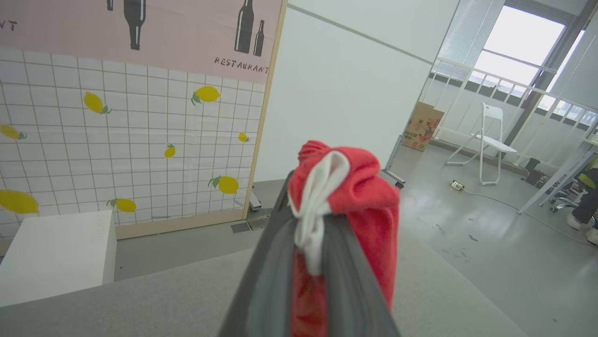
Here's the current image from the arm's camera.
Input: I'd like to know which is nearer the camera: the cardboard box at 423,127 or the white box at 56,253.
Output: The white box.
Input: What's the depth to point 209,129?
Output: 0.76 m.
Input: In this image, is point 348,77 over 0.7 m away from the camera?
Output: Yes.
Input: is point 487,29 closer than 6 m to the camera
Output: Yes.
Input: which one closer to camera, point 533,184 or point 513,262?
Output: Point 513,262.
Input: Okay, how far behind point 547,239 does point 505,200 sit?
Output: 0.48 m.
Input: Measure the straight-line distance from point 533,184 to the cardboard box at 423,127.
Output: 1.60 m.
